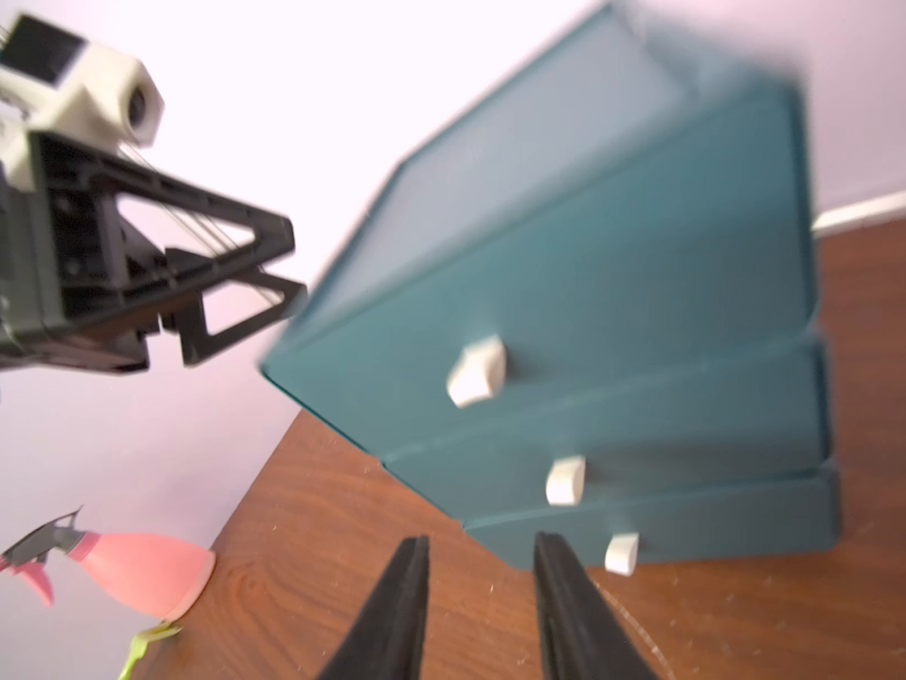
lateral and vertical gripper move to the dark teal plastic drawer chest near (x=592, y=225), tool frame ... 3.5 centimetres to the right, 6.8 centimetres up.
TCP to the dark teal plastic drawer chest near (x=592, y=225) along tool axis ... 4.1 centimetres.
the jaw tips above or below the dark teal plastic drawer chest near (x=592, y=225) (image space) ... Below.
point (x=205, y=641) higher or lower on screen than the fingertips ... Lower.
